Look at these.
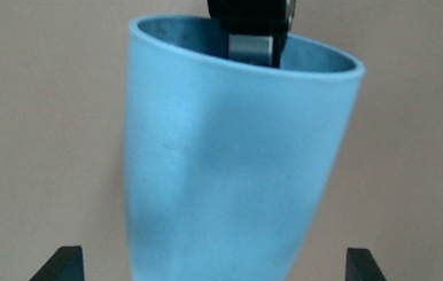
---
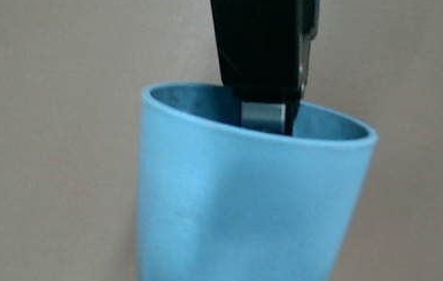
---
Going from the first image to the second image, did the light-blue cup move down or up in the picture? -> Down.
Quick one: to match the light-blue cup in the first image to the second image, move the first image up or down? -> Down.
